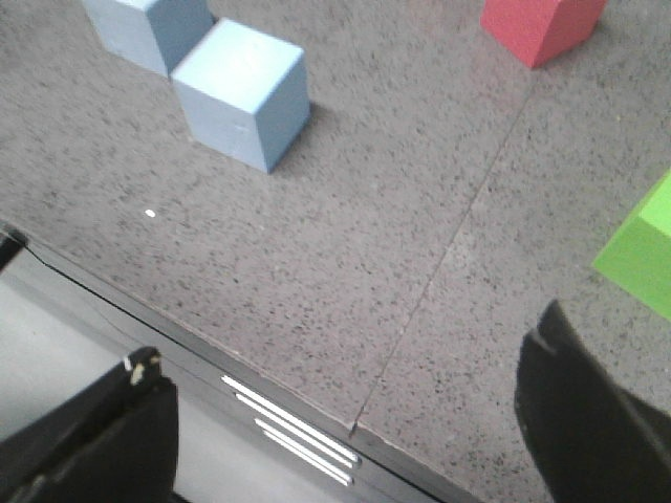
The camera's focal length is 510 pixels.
Suppose you drive the end effector forward by 40 centimeters. Would you still come up short of the green cube seen at [634, 259]? Return a boolean.
false
The green cube seen at [634, 259] right of the gripper? Return a boolean.
true
